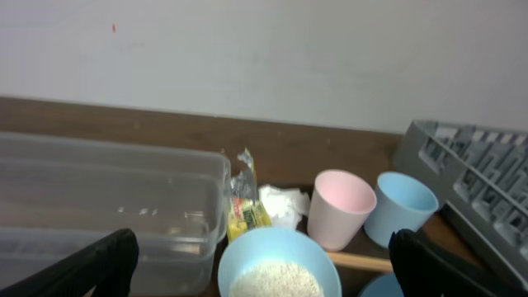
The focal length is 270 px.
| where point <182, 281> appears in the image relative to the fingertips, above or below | Below. |
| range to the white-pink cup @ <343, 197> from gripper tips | 28 cm. |
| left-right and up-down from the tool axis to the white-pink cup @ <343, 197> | 10 cm to the right, then 14 cm down. |
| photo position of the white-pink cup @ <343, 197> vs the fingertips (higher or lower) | Higher. |
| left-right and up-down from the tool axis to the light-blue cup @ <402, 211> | 16 cm to the right, then 14 cm down. |
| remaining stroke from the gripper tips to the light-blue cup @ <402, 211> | 18 cm. |
